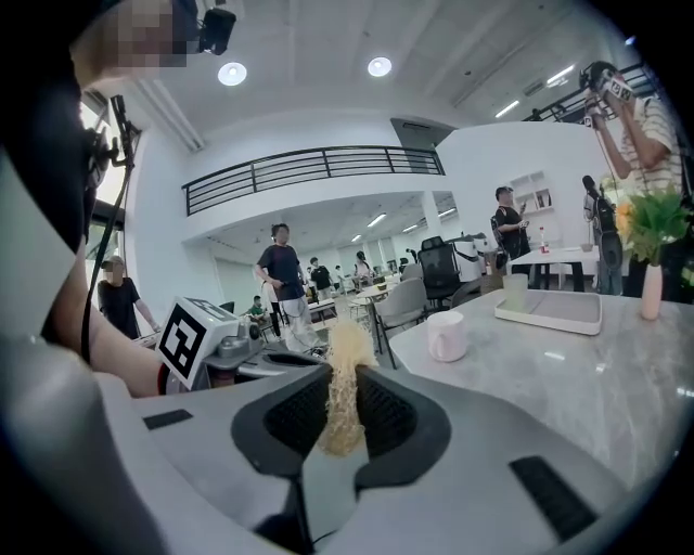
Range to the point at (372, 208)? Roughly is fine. 4.2 metres
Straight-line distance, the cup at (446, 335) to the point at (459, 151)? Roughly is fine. 4.7 metres
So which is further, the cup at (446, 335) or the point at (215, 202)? the point at (215, 202)
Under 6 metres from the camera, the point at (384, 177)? yes
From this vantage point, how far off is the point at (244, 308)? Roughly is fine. 4.3 metres
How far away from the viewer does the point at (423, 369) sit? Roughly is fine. 0.3 metres
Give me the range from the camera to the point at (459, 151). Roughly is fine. 2.8 metres
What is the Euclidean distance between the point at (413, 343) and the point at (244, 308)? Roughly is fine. 5.0 metres
